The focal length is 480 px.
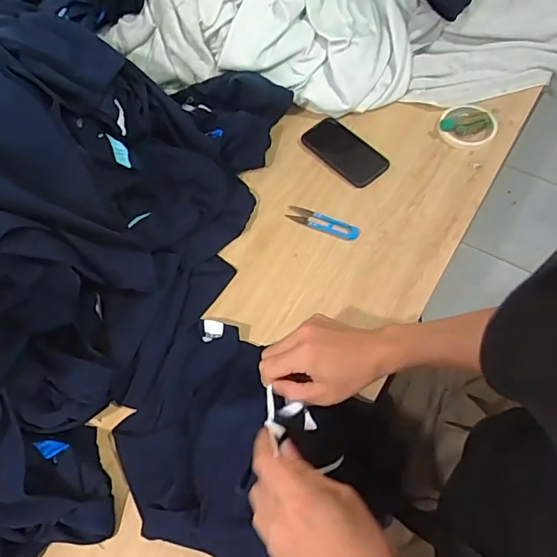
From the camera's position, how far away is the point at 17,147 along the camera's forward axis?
0.54 metres

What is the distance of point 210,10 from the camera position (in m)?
0.84

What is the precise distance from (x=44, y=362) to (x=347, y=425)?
1.301 ft

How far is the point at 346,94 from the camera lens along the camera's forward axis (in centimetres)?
85.2

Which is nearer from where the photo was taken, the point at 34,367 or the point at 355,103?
the point at 34,367

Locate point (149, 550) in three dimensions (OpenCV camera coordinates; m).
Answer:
(-0.150, 0.317, 0.559)

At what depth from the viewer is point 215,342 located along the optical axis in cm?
65.6

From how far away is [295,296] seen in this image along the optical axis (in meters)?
0.71

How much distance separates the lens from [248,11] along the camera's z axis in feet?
2.73

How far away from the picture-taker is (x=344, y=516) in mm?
375

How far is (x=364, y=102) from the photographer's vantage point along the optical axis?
0.86m

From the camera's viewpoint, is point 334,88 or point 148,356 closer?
point 148,356

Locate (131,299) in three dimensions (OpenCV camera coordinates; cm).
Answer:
(-20.7, 3.0, 67.6)

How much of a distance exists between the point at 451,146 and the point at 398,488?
55.4cm

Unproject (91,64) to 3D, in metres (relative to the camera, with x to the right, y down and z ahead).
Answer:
(-0.261, -0.299, 0.669)

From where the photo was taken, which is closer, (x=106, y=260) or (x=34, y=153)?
(x=34, y=153)

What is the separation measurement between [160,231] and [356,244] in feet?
0.98

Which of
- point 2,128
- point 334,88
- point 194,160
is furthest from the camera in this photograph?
point 334,88

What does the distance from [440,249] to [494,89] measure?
356 mm

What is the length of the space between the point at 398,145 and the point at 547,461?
0.55 metres

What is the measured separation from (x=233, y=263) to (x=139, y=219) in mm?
153

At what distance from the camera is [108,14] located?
0.86 meters

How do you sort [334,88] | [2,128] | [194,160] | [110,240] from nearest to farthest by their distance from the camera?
[2,128] → [110,240] → [194,160] → [334,88]
